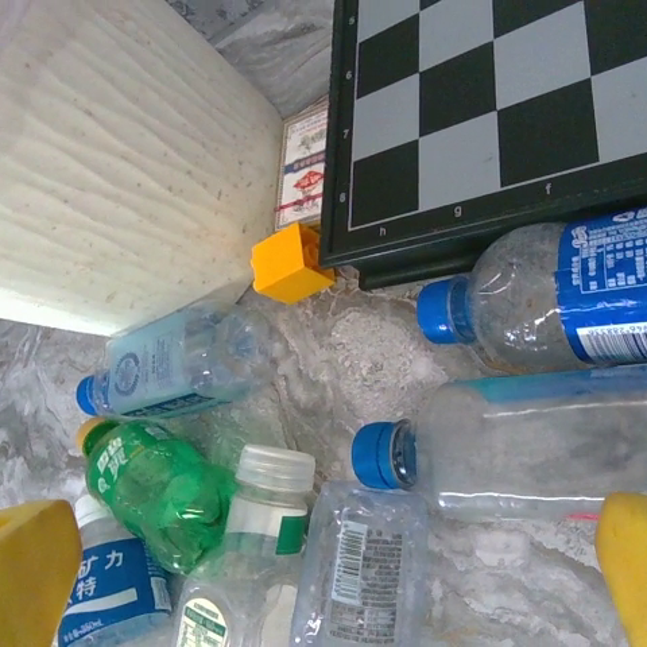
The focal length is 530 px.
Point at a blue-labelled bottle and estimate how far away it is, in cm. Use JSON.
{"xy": [194, 360], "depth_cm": 30.1}
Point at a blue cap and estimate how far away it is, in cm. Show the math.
Location: (444, 317)
Opposite edges: (440, 280), (448, 343)
Span in pixels = sqrt((448 - 440)**2 + (343 - 280)**2) = 64 px
True span ~ 2.9 cm
Depth = focal length * true span / span in pixels = 530 * 2.9 / 64 = 24.0 cm
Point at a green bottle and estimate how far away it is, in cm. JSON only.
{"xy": [167, 495], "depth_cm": 28.9}
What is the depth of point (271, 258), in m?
0.318
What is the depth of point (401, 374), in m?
0.281
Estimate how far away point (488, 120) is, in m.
0.240
